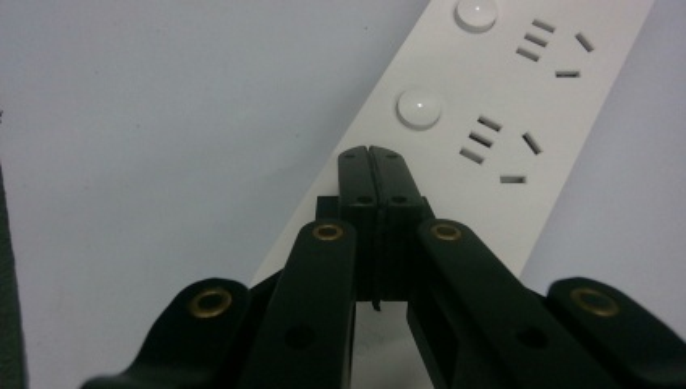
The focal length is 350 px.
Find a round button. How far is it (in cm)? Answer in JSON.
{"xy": [419, 107], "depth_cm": 11.5}
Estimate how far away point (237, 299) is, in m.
0.060
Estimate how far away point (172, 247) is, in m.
0.141
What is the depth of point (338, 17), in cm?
16.4
